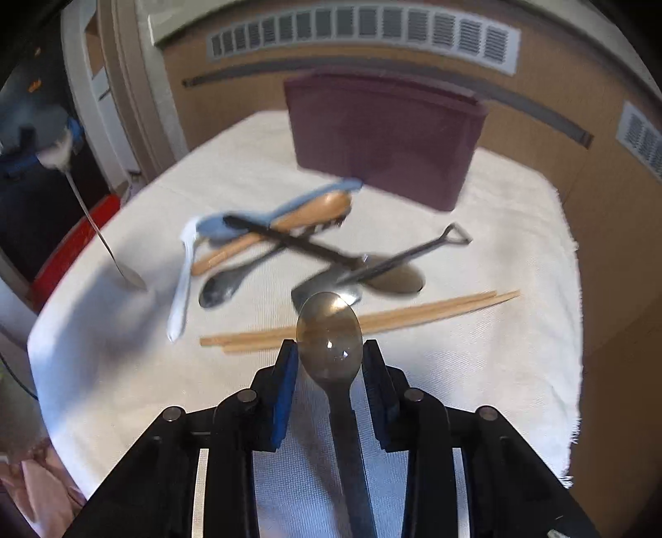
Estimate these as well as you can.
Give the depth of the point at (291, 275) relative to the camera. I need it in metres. 0.179 m.
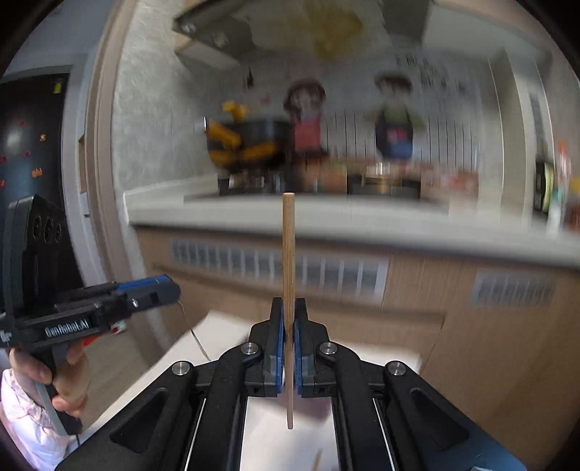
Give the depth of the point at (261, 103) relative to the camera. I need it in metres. 0.895 m.
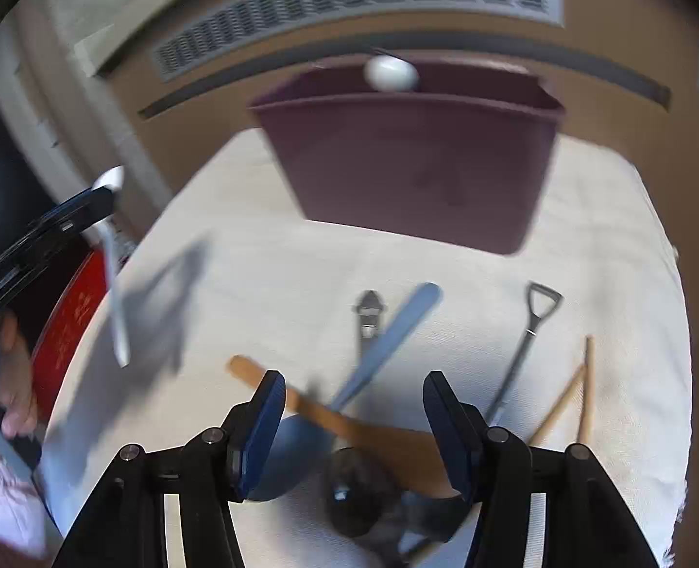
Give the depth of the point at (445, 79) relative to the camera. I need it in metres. 0.168 m.
